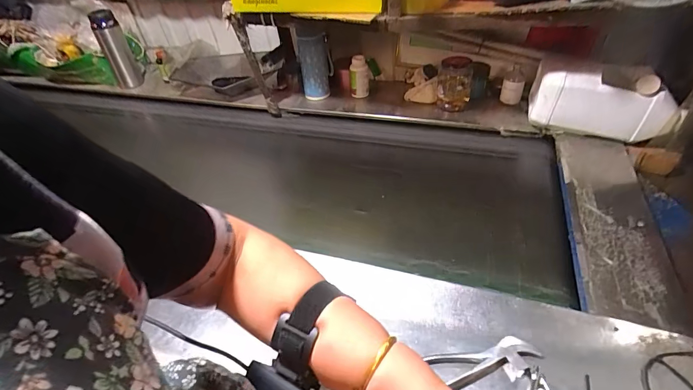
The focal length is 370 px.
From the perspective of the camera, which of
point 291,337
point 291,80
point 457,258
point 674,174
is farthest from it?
point 291,80

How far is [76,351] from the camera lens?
0.165 metres

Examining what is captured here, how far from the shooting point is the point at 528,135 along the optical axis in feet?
2.906

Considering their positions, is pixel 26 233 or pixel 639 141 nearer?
pixel 26 233

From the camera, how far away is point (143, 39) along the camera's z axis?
127.7 cm

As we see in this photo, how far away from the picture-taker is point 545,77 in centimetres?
82.0

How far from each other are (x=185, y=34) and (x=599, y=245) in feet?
4.206

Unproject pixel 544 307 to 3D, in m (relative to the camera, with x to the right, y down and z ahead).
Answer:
(0.271, 0.154, 0.510)

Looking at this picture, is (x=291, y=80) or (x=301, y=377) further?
(x=291, y=80)

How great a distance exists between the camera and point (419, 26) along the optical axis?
2.766 feet

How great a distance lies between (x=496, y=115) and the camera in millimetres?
943

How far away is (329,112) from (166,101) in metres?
0.540

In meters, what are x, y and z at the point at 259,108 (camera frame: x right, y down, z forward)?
(-0.244, -0.243, 1.048)

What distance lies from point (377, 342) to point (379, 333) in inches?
0.47

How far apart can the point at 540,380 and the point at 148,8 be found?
142.8cm

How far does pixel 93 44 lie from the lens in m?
1.181

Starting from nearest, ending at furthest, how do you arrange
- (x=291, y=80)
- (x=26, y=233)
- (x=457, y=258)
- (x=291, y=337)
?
(x=26, y=233), (x=291, y=337), (x=457, y=258), (x=291, y=80)

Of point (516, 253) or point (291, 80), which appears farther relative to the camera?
point (291, 80)

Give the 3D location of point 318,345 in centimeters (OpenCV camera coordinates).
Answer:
(-2.2, 11.7, 29.1)

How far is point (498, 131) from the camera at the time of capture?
0.904m

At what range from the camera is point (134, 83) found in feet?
3.942

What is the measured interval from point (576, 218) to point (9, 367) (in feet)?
2.424

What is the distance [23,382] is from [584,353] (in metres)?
0.543
